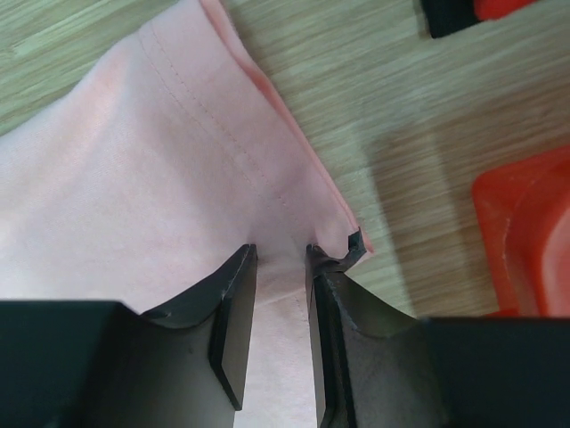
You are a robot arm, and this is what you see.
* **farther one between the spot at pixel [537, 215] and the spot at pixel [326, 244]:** the spot at pixel [326, 244]
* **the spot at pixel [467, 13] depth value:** 11.6 centimeters
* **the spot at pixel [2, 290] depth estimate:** 16.7 centimeters
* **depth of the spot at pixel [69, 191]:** 15.3 centimeters
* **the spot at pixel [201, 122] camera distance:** 14.4 centimeters
